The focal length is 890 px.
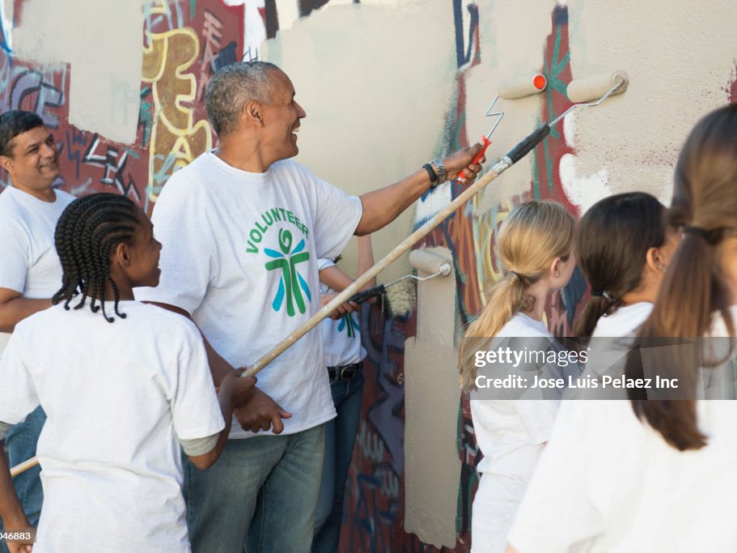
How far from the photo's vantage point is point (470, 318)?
10.6ft

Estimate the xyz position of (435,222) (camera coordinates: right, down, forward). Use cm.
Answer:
(19, -16, 256)

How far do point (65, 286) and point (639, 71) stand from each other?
1592 millimetres

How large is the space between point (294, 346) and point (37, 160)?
138 cm

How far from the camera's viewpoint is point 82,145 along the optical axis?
6077 mm

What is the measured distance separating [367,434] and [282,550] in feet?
4.20

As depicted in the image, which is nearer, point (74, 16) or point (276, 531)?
point (276, 531)

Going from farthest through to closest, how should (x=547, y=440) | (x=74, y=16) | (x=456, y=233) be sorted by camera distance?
(x=74, y=16), (x=456, y=233), (x=547, y=440)

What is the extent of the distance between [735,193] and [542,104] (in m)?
1.79

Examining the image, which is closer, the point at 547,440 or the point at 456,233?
the point at 547,440

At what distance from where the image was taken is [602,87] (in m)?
2.48

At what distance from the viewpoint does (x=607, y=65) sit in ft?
8.24

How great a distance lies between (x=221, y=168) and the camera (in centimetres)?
268

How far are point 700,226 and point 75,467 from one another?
1.56 metres

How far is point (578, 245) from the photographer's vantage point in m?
2.06

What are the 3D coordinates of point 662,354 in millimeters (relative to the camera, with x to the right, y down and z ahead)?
(365, 97, 1101)

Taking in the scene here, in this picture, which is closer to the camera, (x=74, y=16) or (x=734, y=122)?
(x=734, y=122)

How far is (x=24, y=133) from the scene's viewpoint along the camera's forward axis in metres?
3.41

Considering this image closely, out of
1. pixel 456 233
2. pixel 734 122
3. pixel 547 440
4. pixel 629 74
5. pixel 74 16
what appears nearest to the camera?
pixel 734 122

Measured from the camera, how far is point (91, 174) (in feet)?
19.8

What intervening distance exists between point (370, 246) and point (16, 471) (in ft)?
5.43

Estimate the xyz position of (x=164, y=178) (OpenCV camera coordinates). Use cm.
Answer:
(-122, -59, 536)

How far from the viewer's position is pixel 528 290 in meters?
2.25
